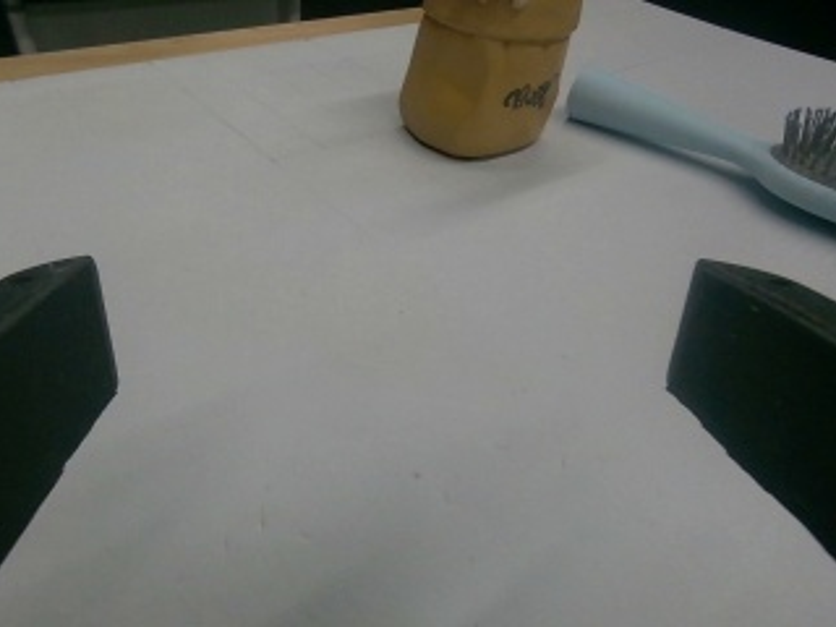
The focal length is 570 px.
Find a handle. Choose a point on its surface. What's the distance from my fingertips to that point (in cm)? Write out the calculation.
Where the fingertips would meet: pixel (389, 290), depth ≈ 10.8 cm
Handle: pixel (610, 103), depth ≈ 32.5 cm
Ahead = object depth - fingertip depth = 32.5 - 10.8 = 21.7 cm
Right of the fingertips ≈ 13.7 cm
Down from the fingertips ≈ -11.7 cm
Straight-line distance = sqrt(ahead^2 + right^2 + down^2) = sqrt(21.7^2 + 13.7^2 + (-11.7)^2) = 28.2 cm
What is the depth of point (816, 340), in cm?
6.6
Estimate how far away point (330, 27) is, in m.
0.455
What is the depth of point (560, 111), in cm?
36.0
